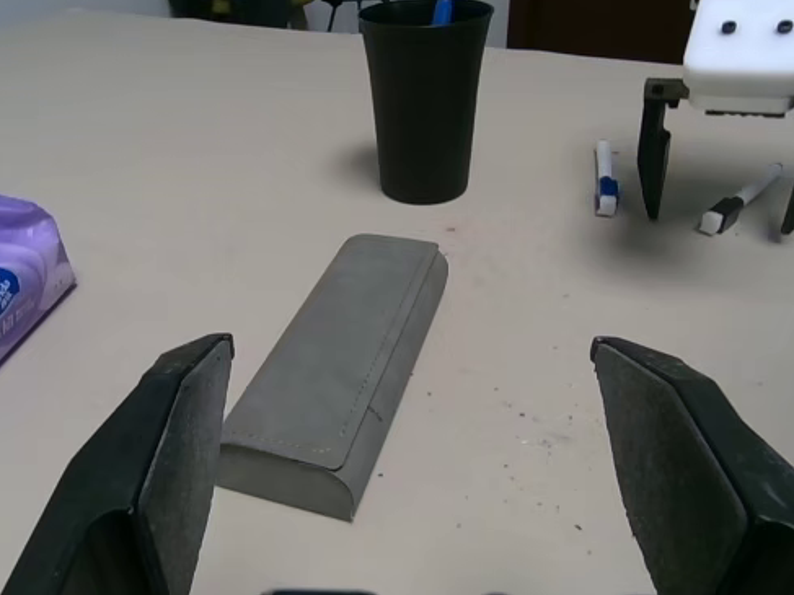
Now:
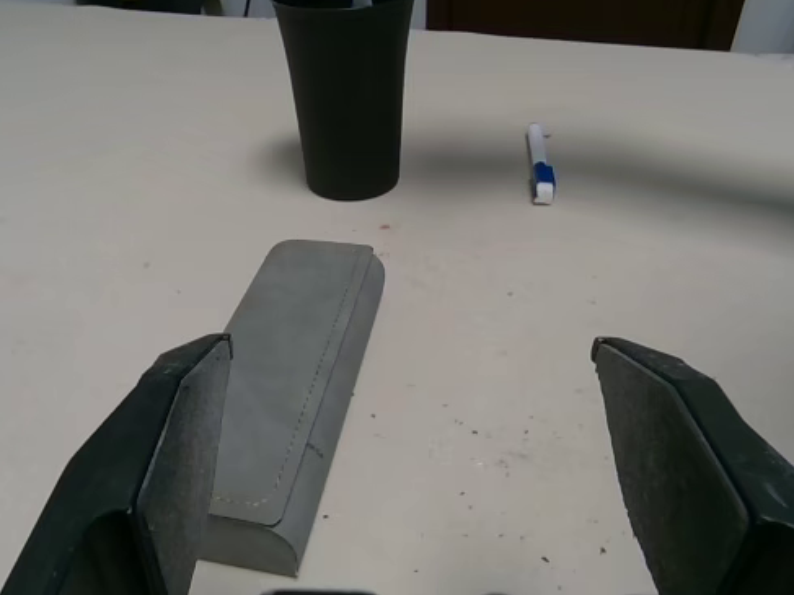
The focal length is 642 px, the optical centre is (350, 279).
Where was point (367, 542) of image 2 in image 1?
[416, 498]
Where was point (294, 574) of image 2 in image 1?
[349, 519]
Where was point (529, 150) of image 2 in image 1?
[596, 165]
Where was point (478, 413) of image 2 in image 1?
[526, 398]
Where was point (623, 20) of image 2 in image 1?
hidden
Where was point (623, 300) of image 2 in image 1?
[676, 307]
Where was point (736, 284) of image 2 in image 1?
[792, 299]
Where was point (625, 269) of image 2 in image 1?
[681, 279]
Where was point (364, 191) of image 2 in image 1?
[434, 196]
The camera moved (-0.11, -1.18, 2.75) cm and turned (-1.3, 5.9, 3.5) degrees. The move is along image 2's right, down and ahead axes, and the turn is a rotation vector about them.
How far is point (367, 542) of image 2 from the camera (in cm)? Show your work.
In image 1: (416, 498)
Lens distortion: small
Without the rotation = (416, 498) rotated by (1.3, -5.9, -3.5) degrees = (362, 478)
Disparity in y = 478 - 542 = -64 px
Pixels from centre = 478 - 279 = 199 px
Depth = (focal length * move down - pixels from centre * move ahead) / disparity = (642 * (-1.18) - 199 * 2.75) / (-64) = (-757.56 - 547.25) / (-64) = -1304.81 / (-64) = 20.4 cm
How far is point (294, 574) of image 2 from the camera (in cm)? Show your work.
In image 1: (349, 519)
Lens distortion: small
Without the rotation = (349, 519) rotated by (1.3, -5.9, -3.5) degrees = (297, 505)
Disparity in y = 505 - 574 = -69 px
Pixels from centre = 505 - 279 = 226 px
Depth = (focal length * move down - pixels from centre * move ahead) / disparity = (642 * (-1.18) - 226 * 2.75) / (-69) = (-757.56 - 621.5) / (-69) = -1379.06 / (-69) = 20.0 cm
